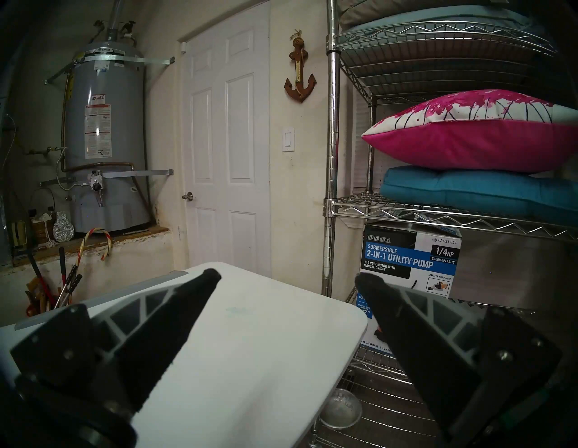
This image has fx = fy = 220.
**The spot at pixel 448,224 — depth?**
14.5 inches, roughly.

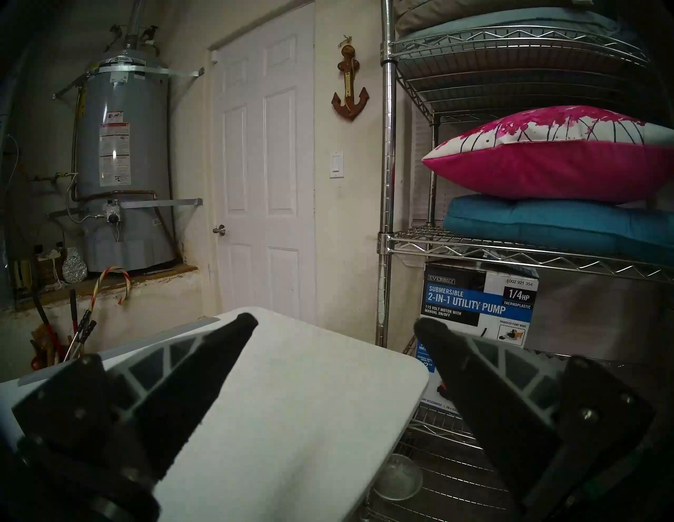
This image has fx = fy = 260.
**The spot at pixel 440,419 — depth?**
21.2 inches, roughly.

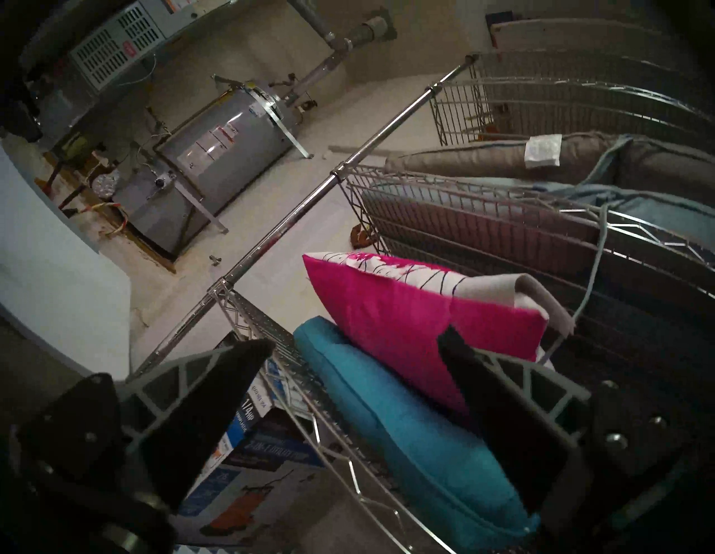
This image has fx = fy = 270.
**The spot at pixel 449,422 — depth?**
10.3 inches, roughly.

